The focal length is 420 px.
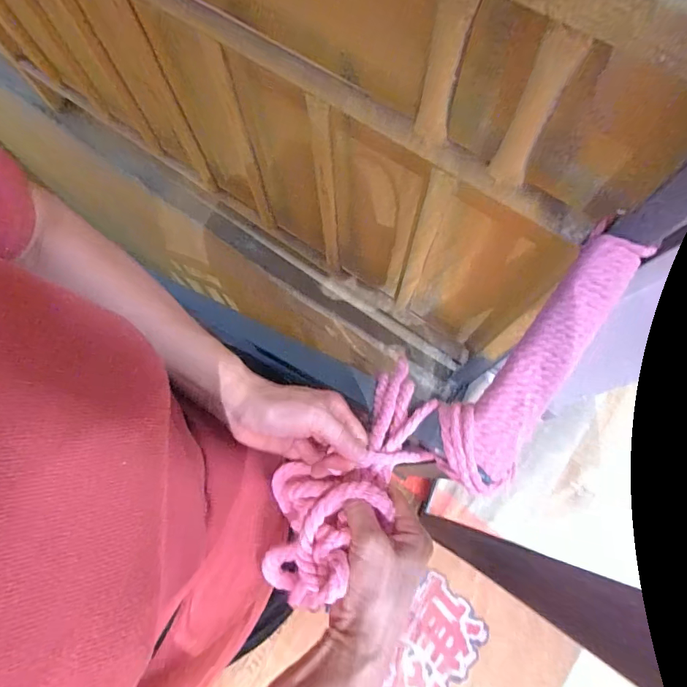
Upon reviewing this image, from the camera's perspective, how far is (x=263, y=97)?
2.330 feet

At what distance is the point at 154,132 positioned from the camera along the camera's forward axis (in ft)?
3.58

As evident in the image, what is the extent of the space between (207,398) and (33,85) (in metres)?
1.57

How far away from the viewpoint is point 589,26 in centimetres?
30.1

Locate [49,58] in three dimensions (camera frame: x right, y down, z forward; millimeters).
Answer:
(-785, -762, 1124)

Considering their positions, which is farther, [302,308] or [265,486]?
[302,308]

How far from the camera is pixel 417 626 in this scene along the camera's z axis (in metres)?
0.95

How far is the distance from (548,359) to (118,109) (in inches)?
48.30

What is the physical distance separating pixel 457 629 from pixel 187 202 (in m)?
1.36

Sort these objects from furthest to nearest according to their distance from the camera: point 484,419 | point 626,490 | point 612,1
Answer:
point 626,490 → point 484,419 → point 612,1

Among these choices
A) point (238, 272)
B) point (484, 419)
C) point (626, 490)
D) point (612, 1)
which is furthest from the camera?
point (238, 272)

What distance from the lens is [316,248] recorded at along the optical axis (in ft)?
3.37

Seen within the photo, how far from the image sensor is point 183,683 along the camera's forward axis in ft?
1.12

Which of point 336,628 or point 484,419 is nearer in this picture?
point 336,628

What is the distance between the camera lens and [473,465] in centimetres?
37.0

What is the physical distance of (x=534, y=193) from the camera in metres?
0.48

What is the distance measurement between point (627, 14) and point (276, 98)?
0.54 m

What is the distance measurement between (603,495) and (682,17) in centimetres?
103.1

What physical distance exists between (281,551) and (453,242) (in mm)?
596

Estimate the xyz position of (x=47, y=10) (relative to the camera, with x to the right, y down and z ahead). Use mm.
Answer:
(-628, -707, 893)

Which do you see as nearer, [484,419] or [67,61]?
[484,419]

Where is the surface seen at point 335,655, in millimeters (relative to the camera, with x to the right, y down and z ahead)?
(-5, 212, 286)

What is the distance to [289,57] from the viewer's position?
54.4 centimetres
